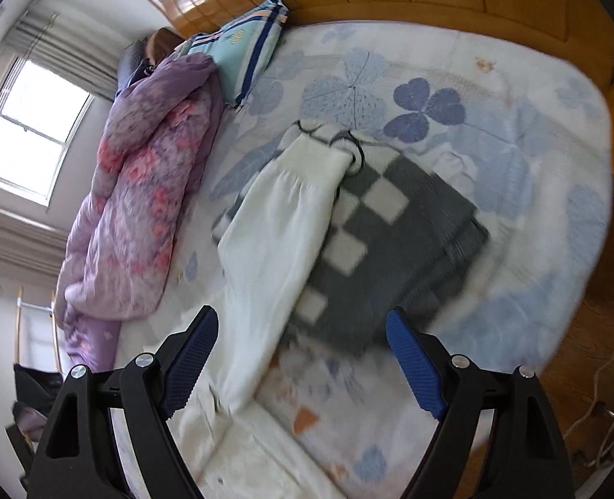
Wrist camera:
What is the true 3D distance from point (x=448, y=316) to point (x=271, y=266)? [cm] ~25.0 centimetres
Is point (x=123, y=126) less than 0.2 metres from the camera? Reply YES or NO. NO
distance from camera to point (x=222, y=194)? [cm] ~58.4 centimetres
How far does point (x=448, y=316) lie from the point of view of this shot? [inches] ~11.5 inches
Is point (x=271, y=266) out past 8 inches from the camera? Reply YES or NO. YES
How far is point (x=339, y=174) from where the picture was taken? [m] ~0.321 metres
